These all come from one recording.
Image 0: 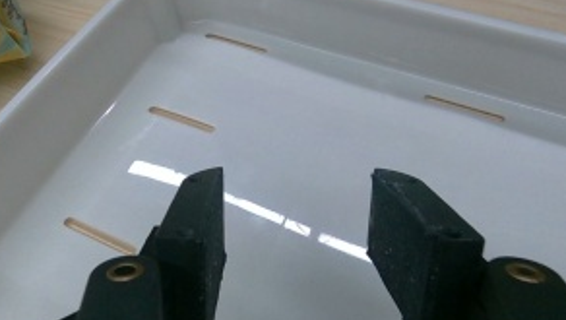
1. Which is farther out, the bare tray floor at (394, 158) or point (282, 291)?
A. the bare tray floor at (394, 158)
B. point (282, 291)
A.
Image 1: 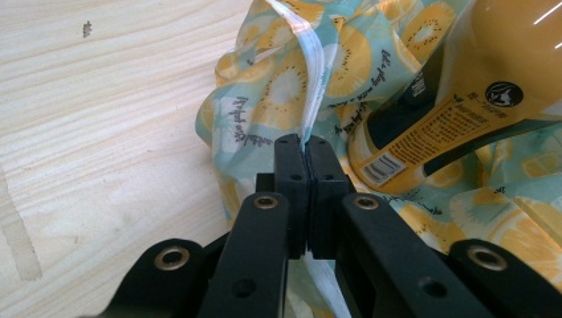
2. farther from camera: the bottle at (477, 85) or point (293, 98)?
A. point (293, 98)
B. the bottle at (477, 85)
A.
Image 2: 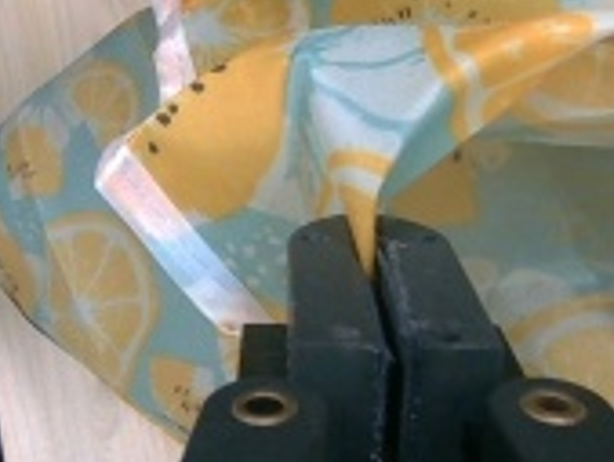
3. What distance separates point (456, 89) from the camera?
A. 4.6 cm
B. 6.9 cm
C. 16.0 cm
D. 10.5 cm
D.
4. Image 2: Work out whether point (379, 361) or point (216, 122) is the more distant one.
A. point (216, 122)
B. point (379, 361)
A.
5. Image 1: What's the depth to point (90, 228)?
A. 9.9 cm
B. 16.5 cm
B.
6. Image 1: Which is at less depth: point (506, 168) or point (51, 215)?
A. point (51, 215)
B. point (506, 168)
A.
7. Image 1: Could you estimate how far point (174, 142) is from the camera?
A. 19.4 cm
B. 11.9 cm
A.
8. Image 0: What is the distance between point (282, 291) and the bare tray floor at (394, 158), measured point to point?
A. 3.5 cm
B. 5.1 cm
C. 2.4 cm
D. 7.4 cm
D.
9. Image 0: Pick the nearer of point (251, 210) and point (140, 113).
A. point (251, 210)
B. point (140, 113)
A.
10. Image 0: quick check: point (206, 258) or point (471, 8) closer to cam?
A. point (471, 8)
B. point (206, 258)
B.
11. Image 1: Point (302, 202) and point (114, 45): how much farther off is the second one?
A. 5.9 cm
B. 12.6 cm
B.
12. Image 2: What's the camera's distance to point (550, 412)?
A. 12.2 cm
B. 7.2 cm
B.
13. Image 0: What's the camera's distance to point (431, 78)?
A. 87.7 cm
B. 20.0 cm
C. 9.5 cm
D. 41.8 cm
B.
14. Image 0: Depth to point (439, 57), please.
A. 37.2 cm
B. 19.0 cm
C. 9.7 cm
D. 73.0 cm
B.
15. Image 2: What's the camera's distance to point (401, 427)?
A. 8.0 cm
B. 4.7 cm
A.
